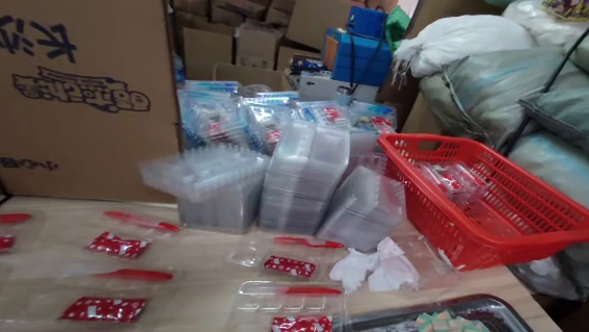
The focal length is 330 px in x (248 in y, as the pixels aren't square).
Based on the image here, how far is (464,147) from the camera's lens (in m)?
0.810

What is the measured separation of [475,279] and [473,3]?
1242 millimetres

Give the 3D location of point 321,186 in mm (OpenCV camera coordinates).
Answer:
(45, 42, 512)

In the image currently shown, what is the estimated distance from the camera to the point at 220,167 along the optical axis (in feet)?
1.763

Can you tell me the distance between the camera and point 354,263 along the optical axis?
0.514 meters

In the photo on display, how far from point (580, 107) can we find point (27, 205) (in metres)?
1.037

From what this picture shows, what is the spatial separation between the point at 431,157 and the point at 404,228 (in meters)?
0.296

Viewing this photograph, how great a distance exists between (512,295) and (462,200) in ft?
1.035

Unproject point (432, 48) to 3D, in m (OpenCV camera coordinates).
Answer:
(0.493, -0.555, 1.113)

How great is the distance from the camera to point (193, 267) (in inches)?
20.34

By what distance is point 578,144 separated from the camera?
616 mm

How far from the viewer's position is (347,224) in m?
0.532

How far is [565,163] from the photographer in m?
0.620

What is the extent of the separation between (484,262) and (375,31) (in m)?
1.591

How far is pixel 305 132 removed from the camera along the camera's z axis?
22.10 inches

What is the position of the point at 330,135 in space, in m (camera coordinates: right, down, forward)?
(0.067, -0.068, 0.572)

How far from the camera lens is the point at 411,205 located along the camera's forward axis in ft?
2.074
